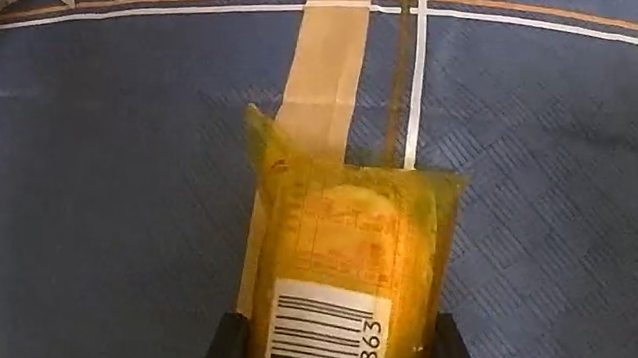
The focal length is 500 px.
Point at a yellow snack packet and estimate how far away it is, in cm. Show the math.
Pixel: (355, 244)
Endpoints: (251, 325), (427, 339)
Span in pixels = sqrt((427 - 251)^2 + (339 - 325)^2) = 177 px
Physical span: about 3.7 cm
Distance from the camera = focal length * physical span / span in pixels = 500 * 3.7 / 177 = 10.5 cm
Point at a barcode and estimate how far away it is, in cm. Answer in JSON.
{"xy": [327, 333], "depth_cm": 9.6}
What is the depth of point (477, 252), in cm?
14.2
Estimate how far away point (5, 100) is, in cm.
19.8
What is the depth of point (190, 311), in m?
0.148
